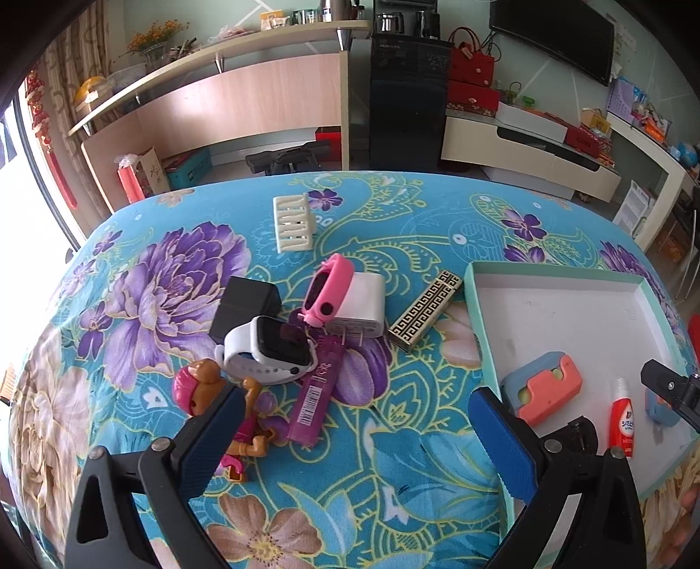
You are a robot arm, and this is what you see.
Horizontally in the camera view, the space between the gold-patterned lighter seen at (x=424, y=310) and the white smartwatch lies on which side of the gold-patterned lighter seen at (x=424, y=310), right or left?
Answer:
left
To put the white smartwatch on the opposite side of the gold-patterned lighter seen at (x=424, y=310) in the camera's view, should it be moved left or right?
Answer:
right
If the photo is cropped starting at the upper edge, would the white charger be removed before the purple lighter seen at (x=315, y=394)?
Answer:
yes
